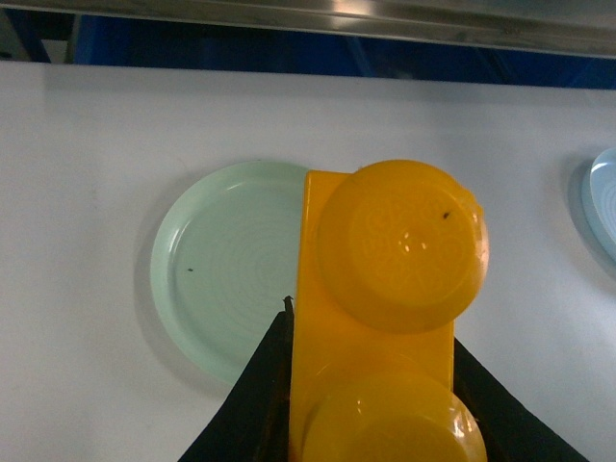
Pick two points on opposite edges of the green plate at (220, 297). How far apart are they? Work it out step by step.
True span ≈ 16.0 cm
Opposite edges: (213, 375), (233, 166)
Apparent span = √((233 - 213)² + (375 - 166)²) = 210 px
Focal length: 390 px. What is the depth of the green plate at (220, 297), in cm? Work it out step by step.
Depth = focal length × true span / apparent span = 390 × 16.0 / 210 = 29.7 cm
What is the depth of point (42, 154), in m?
0.298
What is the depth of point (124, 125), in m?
0.324
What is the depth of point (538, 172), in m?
0.429
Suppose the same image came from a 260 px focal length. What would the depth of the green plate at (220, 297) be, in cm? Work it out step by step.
Depth = focal length × true span / apparent span = 260 × 16.0 / 210 = 19.8 cm
